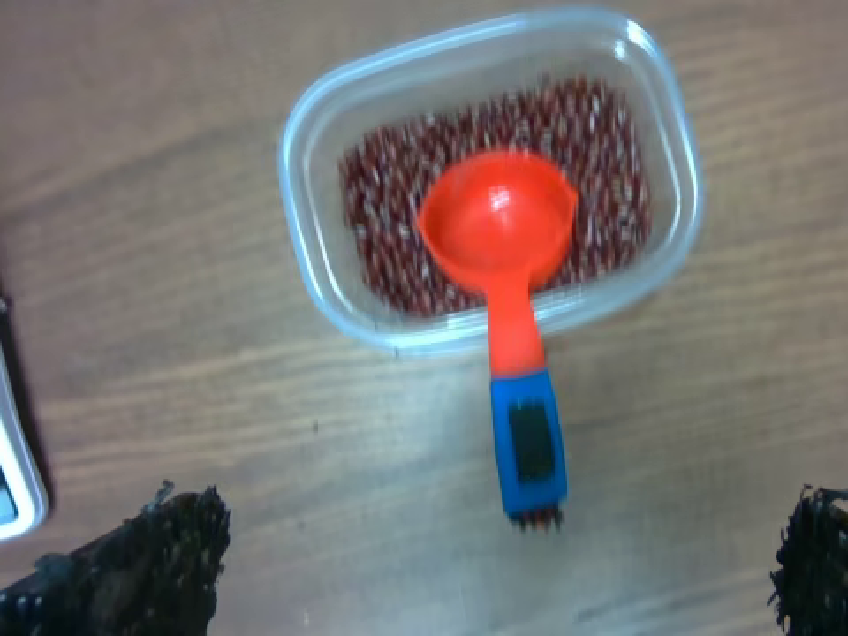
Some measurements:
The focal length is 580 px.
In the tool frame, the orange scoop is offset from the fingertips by 0.01 m left, 0.01 m up and 0.19 m forward.
